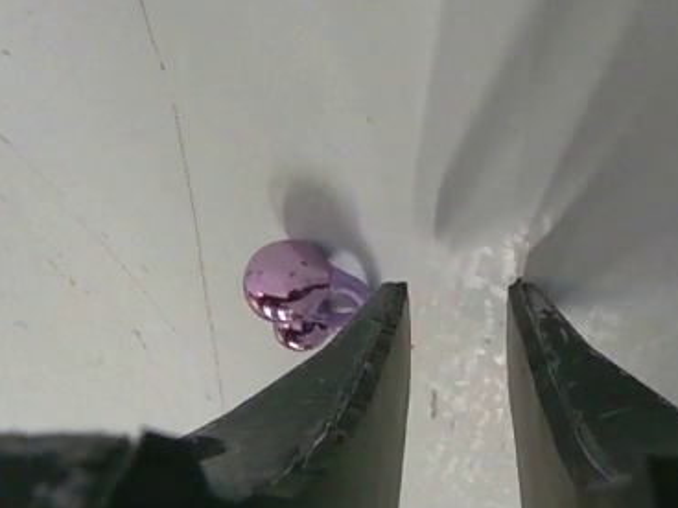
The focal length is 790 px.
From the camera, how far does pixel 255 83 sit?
15.2 centimetres

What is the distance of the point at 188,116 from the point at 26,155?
0.231ft

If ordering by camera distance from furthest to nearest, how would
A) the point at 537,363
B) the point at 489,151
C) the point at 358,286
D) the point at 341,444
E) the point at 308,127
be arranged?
the point at 358,286 > the point at 308,127 > the point at 489,151 > the point at 537,363 > the point at 341,444

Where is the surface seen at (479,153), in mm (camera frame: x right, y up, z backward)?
(24, 17, -131)

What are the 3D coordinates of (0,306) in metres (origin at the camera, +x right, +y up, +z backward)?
(-0.116, -0.018, -0.299)

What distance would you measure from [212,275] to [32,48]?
0.066m

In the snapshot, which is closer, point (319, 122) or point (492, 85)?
point (492, 85)

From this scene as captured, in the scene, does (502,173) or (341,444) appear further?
(502,173)

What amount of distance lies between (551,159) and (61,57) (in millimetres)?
115

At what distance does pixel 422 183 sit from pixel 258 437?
75mm

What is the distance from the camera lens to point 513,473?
18.6 cm

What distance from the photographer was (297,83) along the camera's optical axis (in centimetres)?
14.6

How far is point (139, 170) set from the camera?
19.4 centimetres

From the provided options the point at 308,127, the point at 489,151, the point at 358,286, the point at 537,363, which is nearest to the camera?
the point at 537,363

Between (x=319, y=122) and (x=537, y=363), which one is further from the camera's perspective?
(x=319, y=122)

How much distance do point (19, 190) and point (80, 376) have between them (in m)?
0.090

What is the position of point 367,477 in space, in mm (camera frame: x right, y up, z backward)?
(3, -24, -89)

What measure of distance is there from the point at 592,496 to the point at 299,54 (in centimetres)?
10.1

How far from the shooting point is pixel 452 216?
0.475 ft

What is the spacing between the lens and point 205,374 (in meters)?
0.244

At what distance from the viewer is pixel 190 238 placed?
0.657ft

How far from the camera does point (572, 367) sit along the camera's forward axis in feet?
0.319

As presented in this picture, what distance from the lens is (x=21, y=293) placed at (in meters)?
0.282
